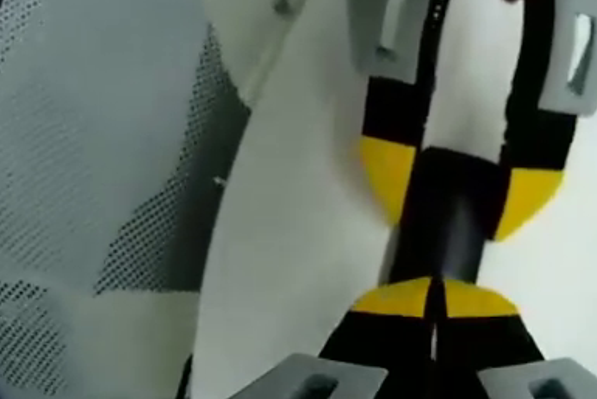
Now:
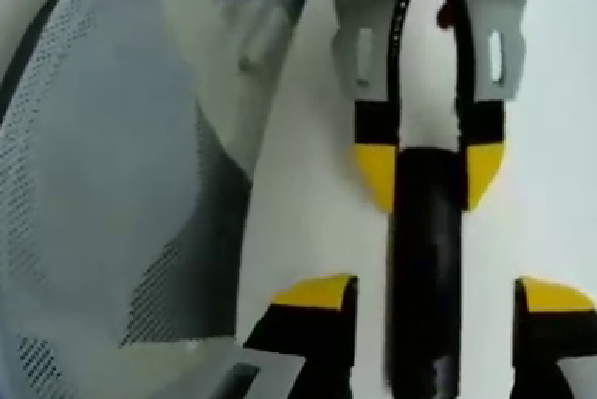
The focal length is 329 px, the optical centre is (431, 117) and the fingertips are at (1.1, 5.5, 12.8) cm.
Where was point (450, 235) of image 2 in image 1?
[467, 264]
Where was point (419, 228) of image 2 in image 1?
[430, 248]
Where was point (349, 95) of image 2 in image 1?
[363, 70]
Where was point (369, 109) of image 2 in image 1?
[388, 90]
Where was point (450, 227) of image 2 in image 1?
[469, 255]
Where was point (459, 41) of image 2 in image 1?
[529, 18]
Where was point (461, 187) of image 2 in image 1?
[493, 212]
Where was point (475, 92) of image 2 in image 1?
[541, 95]
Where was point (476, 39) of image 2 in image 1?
[558, 19]
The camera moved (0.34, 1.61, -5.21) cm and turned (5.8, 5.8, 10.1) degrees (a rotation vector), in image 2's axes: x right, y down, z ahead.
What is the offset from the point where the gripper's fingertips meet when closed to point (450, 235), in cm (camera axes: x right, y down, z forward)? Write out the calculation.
Same point in image 1: (467, 264)
Lens distortion: too large to triangulate
Depth by eye ≈ 18.2 cm
Right of the camera ≈ 1.1 cm
Down from the camera ≈ 6.8 cm
Offset = (right, down, depth) - fingertips = (1.1, 6.8, 18.2) - (1.1, 5.5, 12.8) = (0.0, 1.3, 5.4) cm
If I closed now, would that point be between the fingertips? no
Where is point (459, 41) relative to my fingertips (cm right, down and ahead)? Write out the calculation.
Same point in image 1: (529, 18)
Lens distortion: too large to triangulate
Depth by eye ≈ 15.8 cm
Right of the camera ≈ 1.4 cm
Down from the camera ≈ -3.8 cm
Offset = (right, down, depth) - fingertips = (1.4, -3.8, 15.8) - (1.1, 5.5, 12.8) = (0.3, -9.3, 3.0) cm
If I closed now, would that point be between the fingertips? no
